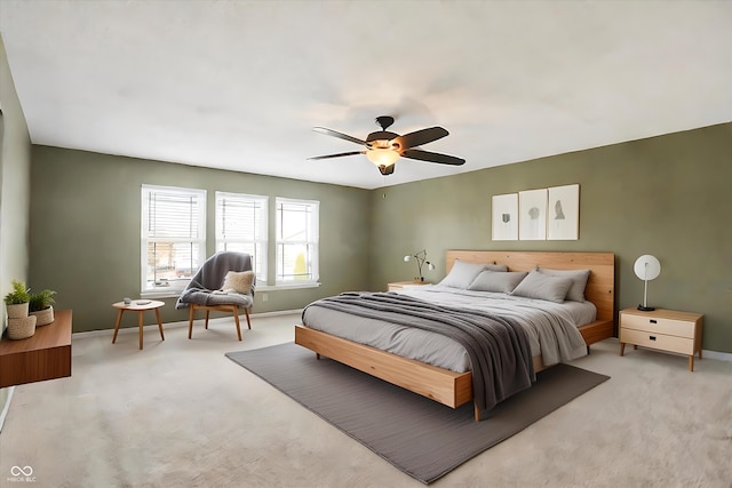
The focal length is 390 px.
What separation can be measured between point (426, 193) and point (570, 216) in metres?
2.36

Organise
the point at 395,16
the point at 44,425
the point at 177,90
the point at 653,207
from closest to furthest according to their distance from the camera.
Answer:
1. the point at 395,16
2. the point at 44,425
3. the point at 177,90
4. the point at 653,207

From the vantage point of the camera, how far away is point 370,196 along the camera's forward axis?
759 centimetres

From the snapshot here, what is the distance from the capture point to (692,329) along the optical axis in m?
3.47

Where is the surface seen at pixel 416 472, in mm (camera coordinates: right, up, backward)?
(262, -1177, -2010)

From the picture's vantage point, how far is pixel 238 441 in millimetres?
2312

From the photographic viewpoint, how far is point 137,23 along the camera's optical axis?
206 centimetres

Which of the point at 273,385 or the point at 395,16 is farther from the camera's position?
the point at 273,385

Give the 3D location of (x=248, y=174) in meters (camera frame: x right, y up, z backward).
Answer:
(-1.81, 1.08, -6.04)

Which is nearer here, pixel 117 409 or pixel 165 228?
pixel 117 409

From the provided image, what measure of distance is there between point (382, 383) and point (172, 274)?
3684mm

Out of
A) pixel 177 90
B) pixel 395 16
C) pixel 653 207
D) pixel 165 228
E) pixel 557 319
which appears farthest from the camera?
pixel 165 228

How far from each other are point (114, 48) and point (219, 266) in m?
3.39

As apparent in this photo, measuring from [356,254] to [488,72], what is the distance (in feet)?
16.7

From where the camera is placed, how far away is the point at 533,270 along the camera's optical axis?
16.3ft

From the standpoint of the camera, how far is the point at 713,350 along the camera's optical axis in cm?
382

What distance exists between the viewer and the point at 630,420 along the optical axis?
8.46 feet

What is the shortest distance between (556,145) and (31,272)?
6.17 metres

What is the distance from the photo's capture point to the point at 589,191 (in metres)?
4.67

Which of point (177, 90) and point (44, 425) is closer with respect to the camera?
point (44, 425)

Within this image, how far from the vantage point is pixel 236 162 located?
17.5 feet

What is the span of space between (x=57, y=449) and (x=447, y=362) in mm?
2369

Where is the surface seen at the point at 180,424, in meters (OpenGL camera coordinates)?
(-1.20, -1.17, -2.53)
